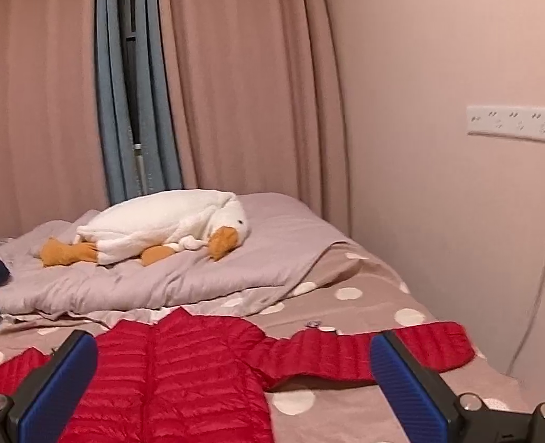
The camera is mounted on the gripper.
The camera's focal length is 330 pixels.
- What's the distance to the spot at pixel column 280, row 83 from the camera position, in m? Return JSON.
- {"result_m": 1.562}
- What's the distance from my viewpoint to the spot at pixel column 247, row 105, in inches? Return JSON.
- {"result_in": 61.0}
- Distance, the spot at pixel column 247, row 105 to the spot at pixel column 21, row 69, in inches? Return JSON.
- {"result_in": 49.5}
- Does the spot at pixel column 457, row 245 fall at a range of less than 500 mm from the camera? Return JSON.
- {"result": false}
